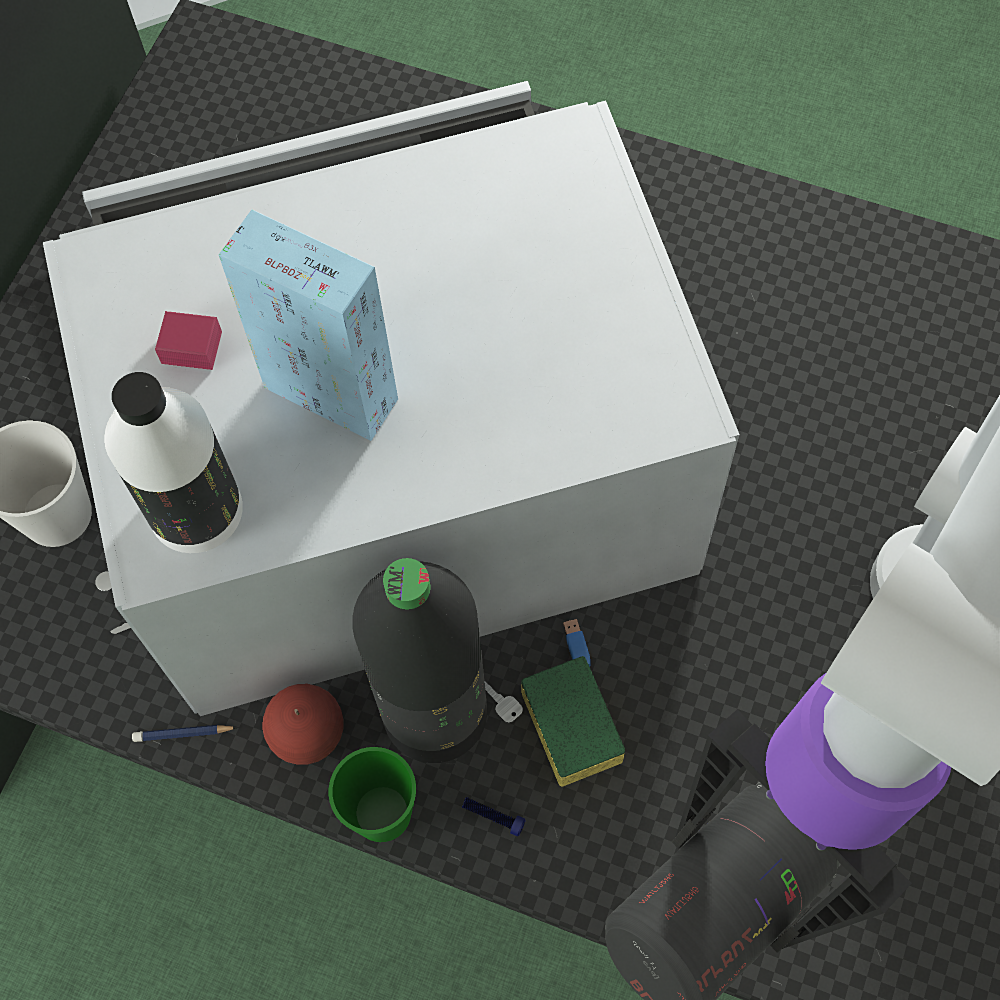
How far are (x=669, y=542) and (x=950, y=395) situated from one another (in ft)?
1.12

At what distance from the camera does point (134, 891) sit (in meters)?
1.96

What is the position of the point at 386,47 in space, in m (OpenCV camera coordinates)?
(-0.189, -0.752, 2.512)

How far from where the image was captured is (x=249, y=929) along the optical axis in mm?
1937

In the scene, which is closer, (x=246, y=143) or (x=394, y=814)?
(x=394, y=814)

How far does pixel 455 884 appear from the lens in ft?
4.02

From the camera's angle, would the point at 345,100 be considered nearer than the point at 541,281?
No

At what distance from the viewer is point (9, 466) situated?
1313mm

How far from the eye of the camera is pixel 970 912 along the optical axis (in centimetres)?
119.7

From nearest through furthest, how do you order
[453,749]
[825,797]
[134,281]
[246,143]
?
1. [825,797]
2. [134,281]
3. [453,749]
4. [246,143]

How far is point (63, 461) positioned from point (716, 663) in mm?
593

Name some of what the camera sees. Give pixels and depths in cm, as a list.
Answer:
- block (188, 340): 109.3 cm
- key (505, 705): 127.0 cm

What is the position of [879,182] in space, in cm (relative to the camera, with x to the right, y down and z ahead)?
(59.8, -50.0, 238.2)

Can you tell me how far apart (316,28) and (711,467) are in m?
1.68

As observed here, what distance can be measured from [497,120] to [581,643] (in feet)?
1.69

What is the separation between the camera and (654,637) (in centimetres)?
129.5

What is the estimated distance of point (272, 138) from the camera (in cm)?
145.3

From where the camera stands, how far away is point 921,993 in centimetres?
117.3
